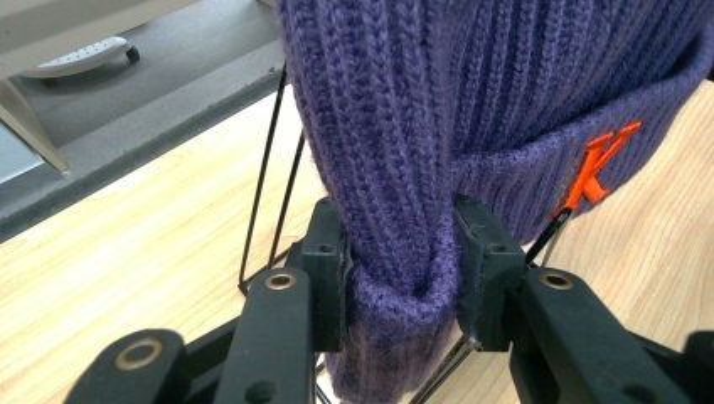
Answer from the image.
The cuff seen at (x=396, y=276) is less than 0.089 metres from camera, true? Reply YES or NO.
YES
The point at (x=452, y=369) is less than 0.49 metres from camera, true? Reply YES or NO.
YES
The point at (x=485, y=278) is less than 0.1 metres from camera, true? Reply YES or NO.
YES
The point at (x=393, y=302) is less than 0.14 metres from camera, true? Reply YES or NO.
YES
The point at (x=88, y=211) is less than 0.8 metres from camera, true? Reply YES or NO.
YES
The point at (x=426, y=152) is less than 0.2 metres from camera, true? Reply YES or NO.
YES
